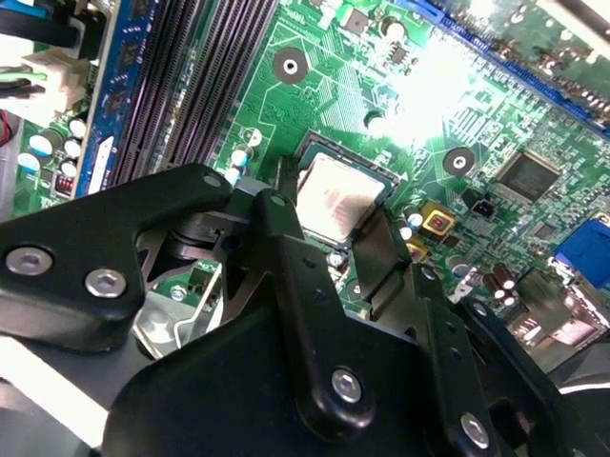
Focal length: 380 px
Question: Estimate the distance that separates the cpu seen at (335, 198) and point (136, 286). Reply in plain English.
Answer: The actual distance between the cpu seen at (335, 198) and point (136, 286) is close to 0.096m.

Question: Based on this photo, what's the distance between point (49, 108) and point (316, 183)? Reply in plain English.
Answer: The actual distance between point (49, 108) and point (316, 183) is close to 0.091m.

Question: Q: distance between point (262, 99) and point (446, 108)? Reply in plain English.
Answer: Measured in 3D, the distance from point (262, 99) to point (446, 108) is 0.067m.

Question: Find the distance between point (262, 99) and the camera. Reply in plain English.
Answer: Point (262, 99) lies at roughly 0.136m from the camera.

